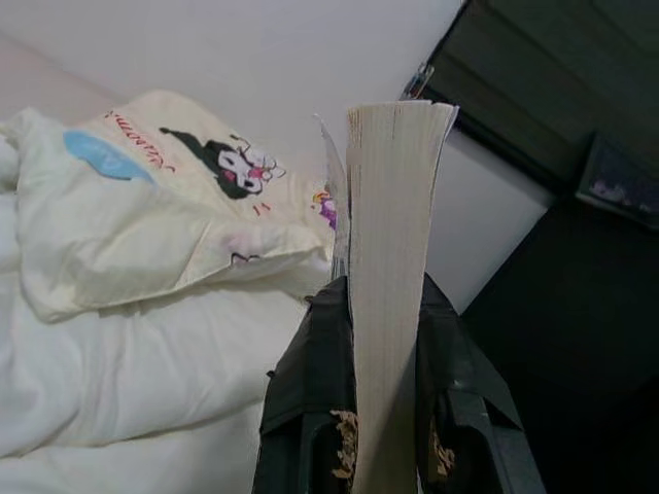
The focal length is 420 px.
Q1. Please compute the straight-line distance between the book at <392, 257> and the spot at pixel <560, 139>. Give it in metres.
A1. Around 1.144 metres.

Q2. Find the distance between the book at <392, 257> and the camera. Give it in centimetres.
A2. Around 8.2 centimetres.

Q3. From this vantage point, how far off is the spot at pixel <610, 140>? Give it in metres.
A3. Around 1.058 metres.

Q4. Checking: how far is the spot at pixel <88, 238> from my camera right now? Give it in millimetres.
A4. Around 314 millimetres.

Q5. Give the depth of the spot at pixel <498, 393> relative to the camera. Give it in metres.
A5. Around 0.066 metres.

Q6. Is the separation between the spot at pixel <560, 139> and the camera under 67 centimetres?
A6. Nope.

